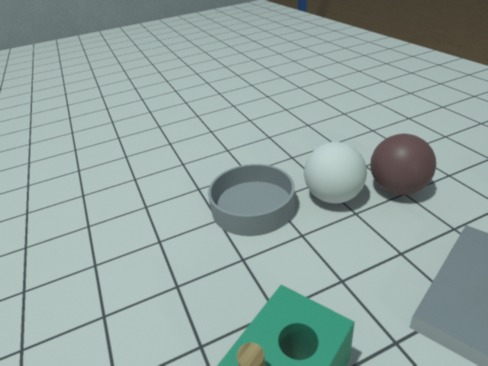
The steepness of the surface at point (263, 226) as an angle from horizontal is 89 deg.
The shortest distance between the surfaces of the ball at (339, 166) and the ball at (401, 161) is 0.3 in.
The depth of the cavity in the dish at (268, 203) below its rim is 0.8 in.
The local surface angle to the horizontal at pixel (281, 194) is 1 deg.
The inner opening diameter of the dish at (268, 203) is 3.0 in.
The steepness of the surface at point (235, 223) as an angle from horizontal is 89 deg.
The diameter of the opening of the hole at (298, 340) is 0.9 in.
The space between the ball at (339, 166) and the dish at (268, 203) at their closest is 0.4 in.
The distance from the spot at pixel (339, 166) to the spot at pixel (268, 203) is 3.1 in.
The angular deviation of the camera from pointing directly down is 54 deg.
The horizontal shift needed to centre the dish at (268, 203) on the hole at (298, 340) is 6.6 in.
